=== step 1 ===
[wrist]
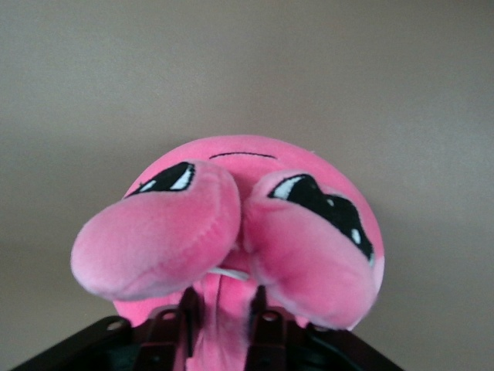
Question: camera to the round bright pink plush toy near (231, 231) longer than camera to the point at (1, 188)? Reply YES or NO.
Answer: NO.

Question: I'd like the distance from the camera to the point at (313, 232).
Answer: Estimated at 5.0 in.

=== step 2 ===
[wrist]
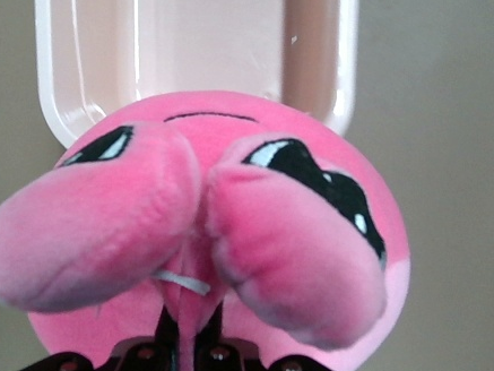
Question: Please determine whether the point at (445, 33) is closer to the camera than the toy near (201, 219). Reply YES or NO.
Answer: NO.

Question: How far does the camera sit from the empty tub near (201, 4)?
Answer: I'd estimate 17.2 in.

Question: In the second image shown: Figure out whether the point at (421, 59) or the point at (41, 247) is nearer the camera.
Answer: Closer: the point at (41, 247)

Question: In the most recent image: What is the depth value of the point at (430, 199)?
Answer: 18.4 in or so.

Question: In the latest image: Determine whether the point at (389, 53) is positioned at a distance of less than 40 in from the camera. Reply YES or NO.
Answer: YES.

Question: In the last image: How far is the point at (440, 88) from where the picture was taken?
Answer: It's 17.6 in away.

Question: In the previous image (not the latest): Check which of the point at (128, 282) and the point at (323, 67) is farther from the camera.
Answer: The point at (323, 67) lies farther out.

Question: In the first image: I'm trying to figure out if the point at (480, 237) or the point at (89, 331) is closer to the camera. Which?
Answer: The point at (89, 331) is closest.

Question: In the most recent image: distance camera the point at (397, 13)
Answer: The depth is 17.2 in.

